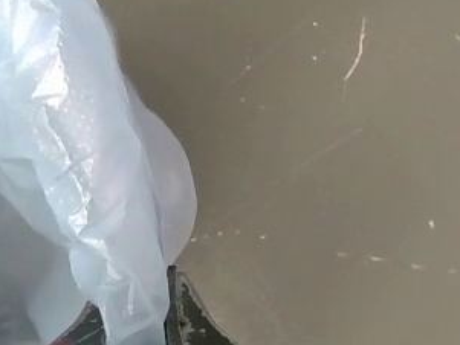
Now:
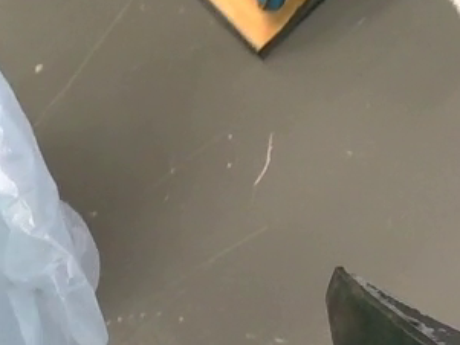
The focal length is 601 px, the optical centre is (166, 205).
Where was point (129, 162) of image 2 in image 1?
[198, 58]
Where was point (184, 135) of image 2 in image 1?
[261, 23]
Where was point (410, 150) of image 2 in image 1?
out of view
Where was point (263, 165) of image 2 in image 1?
[355, 56]
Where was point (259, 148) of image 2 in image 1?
[349, 36]
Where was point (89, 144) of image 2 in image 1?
[151, 39]
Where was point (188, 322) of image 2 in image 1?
[271, 241]
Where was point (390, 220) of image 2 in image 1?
out of view
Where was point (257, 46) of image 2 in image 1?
out of view
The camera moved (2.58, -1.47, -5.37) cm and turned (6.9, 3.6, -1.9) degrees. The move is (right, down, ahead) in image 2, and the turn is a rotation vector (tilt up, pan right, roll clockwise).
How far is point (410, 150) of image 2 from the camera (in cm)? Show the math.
Match in image 1: out of view, so can't triangulate
Estimated depth ≈ 46.1 cm
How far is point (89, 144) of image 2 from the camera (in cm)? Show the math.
Match in image 1: (151, 39)
Lens distortion: small
With the camera's turn undone = (151, 39) rotated by (-6.9, -3.6, 1.9) degrees = (118, 113)
Disparity in y = 113 − 144 = -31 px
Pixels from centre = 113 − 205 = -92 px
Depth = (focal length × move down − pixels from centre × move ahead) ÷ disparity = (601 × (-1.47) − (-92) × (-5.37)) ÷ (-31) = (-883.47 − 494.04) ÷ (-31) = -1377.51 ÷ (-31) = 44.4 cm
